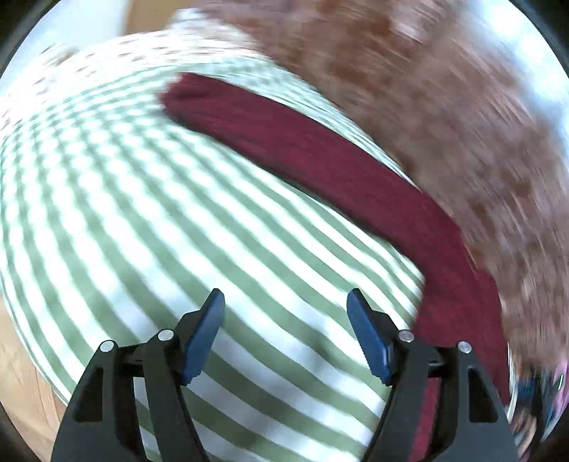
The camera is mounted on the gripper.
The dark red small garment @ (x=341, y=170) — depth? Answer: About 0.242 meters.
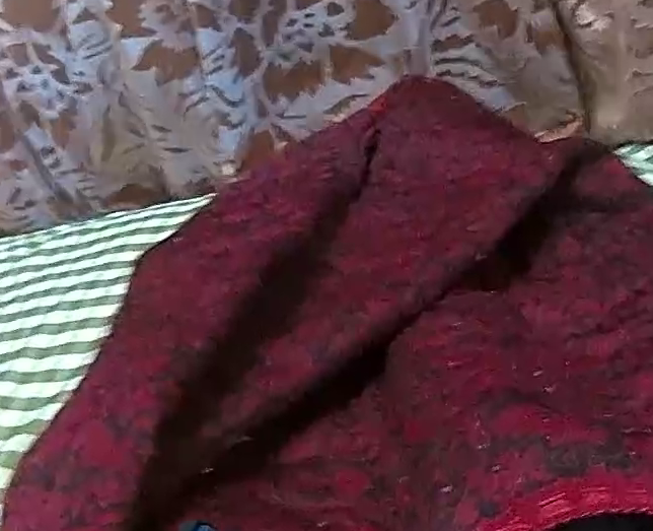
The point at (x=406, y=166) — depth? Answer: About 0.454 meters.
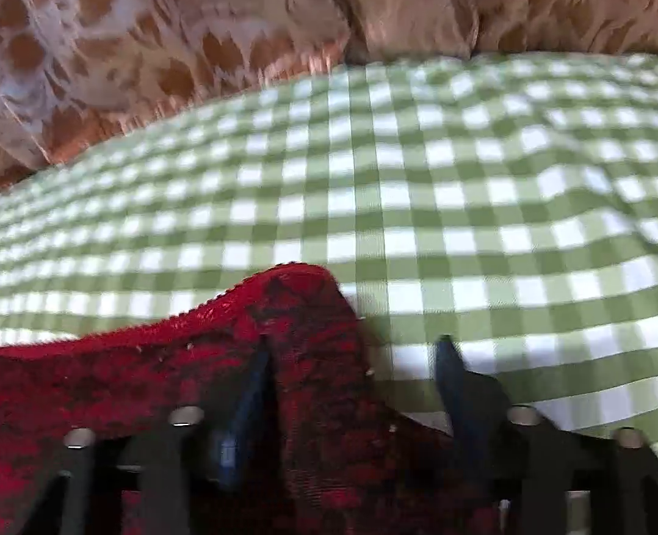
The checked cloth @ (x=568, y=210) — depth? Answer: About 0.163 meters.
